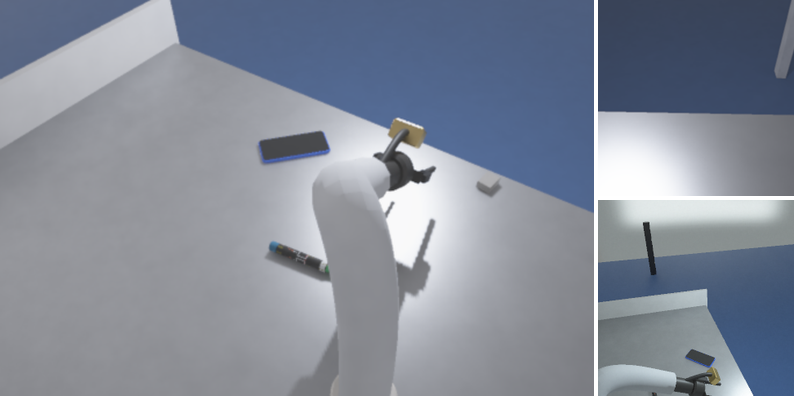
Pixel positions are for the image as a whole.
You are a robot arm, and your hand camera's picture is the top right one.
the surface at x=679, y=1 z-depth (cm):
206
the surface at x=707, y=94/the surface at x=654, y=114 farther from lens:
surface at x=707, y=94
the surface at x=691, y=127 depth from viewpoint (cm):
20
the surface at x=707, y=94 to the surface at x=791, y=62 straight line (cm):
52
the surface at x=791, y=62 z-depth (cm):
148
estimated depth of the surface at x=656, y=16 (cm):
187
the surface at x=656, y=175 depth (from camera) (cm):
17
